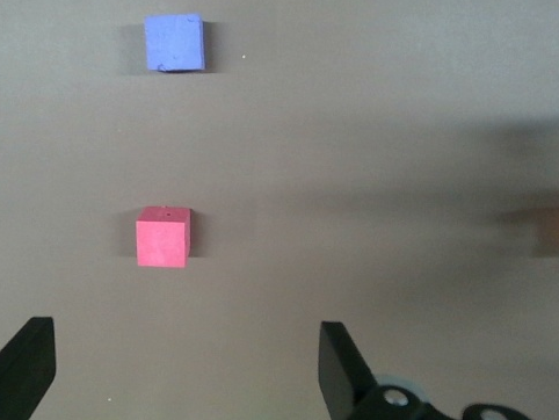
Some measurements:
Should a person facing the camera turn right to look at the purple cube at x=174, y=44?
Yes
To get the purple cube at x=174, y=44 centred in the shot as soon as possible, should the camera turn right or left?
Left
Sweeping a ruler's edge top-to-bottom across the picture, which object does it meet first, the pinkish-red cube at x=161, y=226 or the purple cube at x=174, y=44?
The purple cube
